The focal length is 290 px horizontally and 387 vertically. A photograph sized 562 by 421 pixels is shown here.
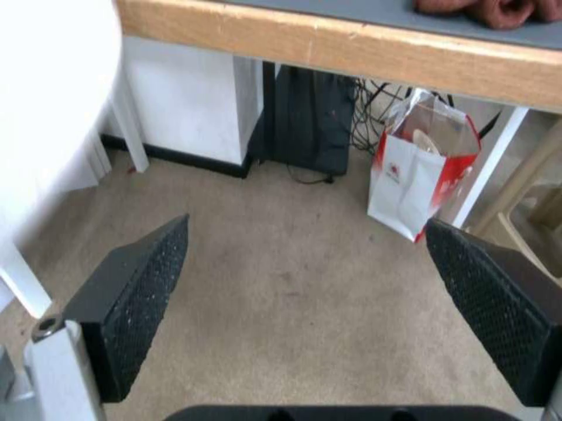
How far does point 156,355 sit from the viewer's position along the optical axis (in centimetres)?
87.9

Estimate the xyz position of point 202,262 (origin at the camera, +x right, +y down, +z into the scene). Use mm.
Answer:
(-275, 140, 1038)

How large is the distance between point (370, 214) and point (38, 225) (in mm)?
1306

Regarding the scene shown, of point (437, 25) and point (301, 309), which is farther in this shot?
point (301, 309)

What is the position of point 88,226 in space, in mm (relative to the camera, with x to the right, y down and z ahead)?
(-749, 47, 1124)

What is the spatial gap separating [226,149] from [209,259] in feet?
1.182

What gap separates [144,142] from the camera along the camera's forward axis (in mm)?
1287

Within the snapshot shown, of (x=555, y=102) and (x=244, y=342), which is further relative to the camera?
(x=244, y=342)

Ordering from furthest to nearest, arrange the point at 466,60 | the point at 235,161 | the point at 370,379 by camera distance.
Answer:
1. the point at 235,161
2. the point at 370,379
3. the point at 466,60

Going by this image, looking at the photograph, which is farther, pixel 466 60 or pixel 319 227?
pixel 319 227

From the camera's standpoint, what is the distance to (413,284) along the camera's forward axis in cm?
97.3

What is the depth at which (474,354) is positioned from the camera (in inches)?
33.49

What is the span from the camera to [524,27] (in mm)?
227

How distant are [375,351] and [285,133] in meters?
0.772

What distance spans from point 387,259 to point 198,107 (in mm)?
828

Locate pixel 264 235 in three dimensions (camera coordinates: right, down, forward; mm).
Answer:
(-52, 72, 1085)

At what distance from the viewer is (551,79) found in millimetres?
216

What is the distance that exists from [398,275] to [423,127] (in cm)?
45.2

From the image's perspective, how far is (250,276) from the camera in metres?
1.005

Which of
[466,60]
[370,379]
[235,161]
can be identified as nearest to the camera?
[466,60]

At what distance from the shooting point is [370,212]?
3.691 feet

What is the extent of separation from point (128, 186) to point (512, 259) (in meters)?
1.348

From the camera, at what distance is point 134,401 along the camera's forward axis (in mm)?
810
